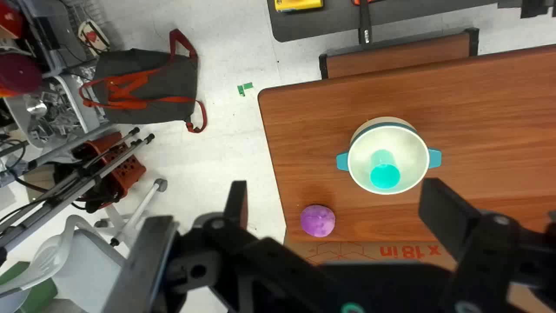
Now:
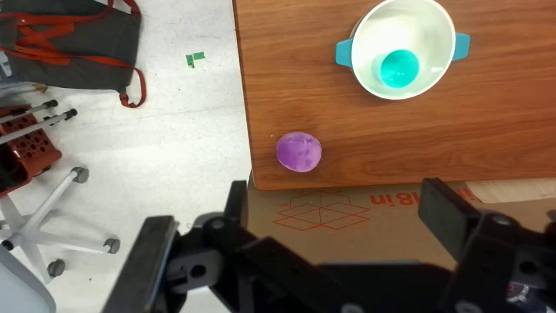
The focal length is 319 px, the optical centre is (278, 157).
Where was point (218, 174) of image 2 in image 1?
[272, 184]
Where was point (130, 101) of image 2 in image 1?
[195, 126]
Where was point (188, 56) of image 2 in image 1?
[239, 87]
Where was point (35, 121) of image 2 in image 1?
[126, 148]
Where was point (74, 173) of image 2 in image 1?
[157, 185]
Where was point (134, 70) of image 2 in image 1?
[196, 102]
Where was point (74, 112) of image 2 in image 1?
[152, 136]
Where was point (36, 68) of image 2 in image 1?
[124, 114]
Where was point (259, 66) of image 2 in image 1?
[283, 159]
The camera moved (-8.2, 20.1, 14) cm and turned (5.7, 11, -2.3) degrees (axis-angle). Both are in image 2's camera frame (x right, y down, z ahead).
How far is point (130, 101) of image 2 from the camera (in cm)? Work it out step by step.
Same point in image 1: (195, 126)
Lens distortion: small
Corrected for the turn = (195, 126) rotated by (-5.7, -11, 2.3) degrees = (127, 152)
Disparity in y = 152 − 101 = 51 px
Pixels from centre = 152 − 157 = -5 px
Depth = (focal length × move down − pixels from centre × move ahead) ÷ disparity = (319 × 20.1 − (-5) × 14) ÷ 51 = (6411.9 − (-70)) ÷ 51 = 6481.9 ÷ 51 = 127.1 cm
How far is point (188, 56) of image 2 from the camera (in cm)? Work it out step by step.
Same point in image 1: (239, 87)
Lens distortion: small
Corrected for the turn = (239, 87) rotated by (-5.7, -11, 2.3) degrees = (178, 115)
Disparity in y = 115 − 56 = 59 px
Pixels from centre = 115 − 157 = -42 px
Depth = (focal length × move down − pixels from centre × move ahead) ÷ disparity = (319 × 20.1 − (-42) × 14) ÷ 59 = (6411.9 − (-588)) ÷ 59 = 6999.9 ÷ 59 = 118.6 cm
